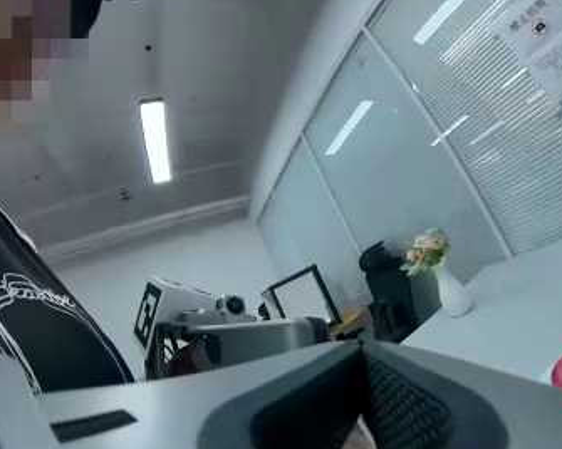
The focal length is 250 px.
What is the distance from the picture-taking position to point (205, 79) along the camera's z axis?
2.890 meters

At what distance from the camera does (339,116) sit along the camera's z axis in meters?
1.813

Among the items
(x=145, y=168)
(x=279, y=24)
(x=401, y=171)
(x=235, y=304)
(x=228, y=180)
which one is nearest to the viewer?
(x=235, y=304)

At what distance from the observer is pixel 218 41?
248.4 cm

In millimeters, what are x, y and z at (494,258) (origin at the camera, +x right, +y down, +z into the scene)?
(1053, 187, 967)

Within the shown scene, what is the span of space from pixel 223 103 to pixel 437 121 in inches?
113.79

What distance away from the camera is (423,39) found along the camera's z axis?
101.2 cm

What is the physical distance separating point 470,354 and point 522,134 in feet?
3.128

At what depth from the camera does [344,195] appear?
2.003m

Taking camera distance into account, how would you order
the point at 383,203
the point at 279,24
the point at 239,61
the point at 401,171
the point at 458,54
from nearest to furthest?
the point at 458,54 < the point at 401,171 < the point at 383,203 < the point at 279,24 < the point at 239,61

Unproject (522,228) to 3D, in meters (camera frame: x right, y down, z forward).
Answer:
(1.075, 0.024, 0.800)

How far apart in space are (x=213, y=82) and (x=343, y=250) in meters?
2.505

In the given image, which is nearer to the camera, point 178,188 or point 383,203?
point 383,203

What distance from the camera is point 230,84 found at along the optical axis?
3059mm

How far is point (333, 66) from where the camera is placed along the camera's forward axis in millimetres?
1674

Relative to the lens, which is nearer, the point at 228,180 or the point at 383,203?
the point at 383,203

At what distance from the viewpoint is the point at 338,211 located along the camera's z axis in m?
2.142

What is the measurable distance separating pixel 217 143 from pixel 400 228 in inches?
126.50

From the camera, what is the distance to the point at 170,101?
300.5cm

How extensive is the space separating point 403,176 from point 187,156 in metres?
3.420

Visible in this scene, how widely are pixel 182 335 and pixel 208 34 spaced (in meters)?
3.062

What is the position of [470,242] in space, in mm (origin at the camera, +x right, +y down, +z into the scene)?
(984, 101, 1079)
